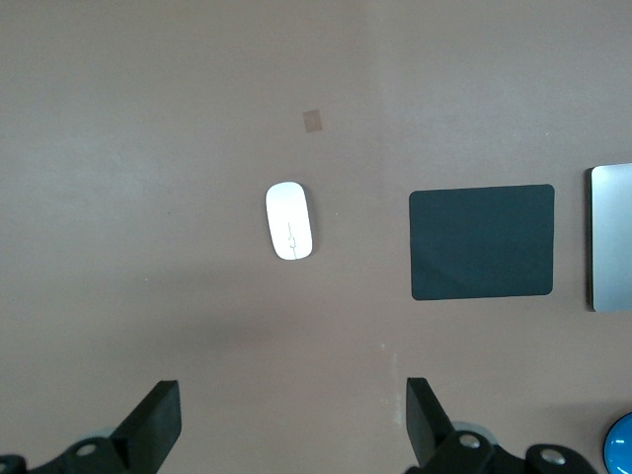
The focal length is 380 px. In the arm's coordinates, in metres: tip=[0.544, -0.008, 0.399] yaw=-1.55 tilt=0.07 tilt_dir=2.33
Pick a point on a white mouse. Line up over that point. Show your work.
White mouse: at (286, 204)
Spot straight below the gripper: (327, 245)
Error right in the image: about -0.058 m
Error up in the image: about 0.061 m
Image right, in the arm's axes = (cos(yaw), sin(yaw)) = (cos(-1.55), sin(-1.55)) = (0.021, -1.000)
Image up, in the arm's axes = (-sin(yaw), cos(yaw)) = (1.000, 0.021)
Move = error right * image right + error up * image up = -0.058 * (0.021, -1.000) + 0.061 * (1.000, 0.021) = (0.060, 0.059) m
New position = tip + move = (0.544, -0.008) + (0.060, 0.059) = (0.604, 0.051) m
Distance to move = sqrt(0.060^2 + 0.059^2) = 0.084 m
Lined up before the move (within 0.02 m)? 0.084 >= 0.02, so no
